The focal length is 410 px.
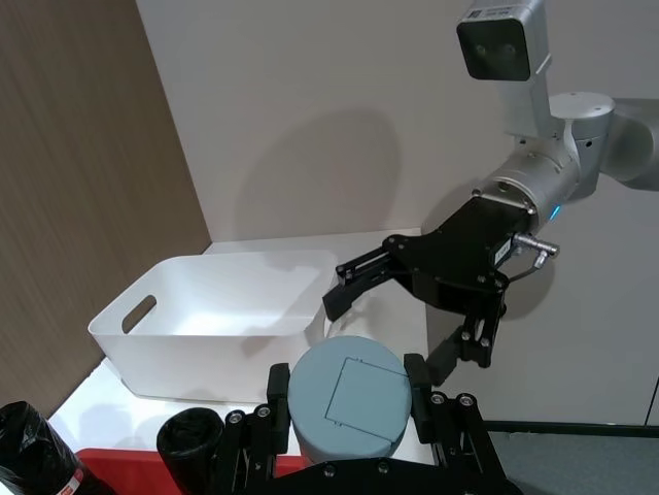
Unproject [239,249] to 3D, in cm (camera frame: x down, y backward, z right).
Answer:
(1.4, -90.6, -20.5)

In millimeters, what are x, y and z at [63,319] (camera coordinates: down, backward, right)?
(106, -561, -374)

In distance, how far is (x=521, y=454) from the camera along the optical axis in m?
1.091

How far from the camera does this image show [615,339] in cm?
93.7

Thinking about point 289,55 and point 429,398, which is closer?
point 429,398

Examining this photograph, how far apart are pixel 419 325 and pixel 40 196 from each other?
55.1 cm

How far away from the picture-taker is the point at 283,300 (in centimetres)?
64.6

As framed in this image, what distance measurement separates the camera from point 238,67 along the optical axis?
762 mm

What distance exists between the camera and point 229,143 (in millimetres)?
838

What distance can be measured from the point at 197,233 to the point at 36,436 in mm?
628

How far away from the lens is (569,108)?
0.331 m

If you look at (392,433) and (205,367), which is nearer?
(392,433)

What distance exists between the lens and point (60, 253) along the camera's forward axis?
561 millimetres

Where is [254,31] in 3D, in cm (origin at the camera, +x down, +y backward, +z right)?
(-38.0, -72.7, -13.8)

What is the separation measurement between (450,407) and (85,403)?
562mm

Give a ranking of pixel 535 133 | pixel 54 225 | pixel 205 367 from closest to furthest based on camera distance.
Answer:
pixel 535 133, pixel 205 367, pixel 54 225

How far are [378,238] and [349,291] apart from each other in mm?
593

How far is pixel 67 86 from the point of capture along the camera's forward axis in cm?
58.7

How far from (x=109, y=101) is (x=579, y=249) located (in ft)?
3.080

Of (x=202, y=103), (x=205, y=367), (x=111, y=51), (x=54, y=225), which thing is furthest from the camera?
(x=202, y=103)

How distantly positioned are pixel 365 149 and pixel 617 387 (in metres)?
0.866

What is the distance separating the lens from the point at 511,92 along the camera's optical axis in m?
0.256

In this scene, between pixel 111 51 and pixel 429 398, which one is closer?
pixel 429 398
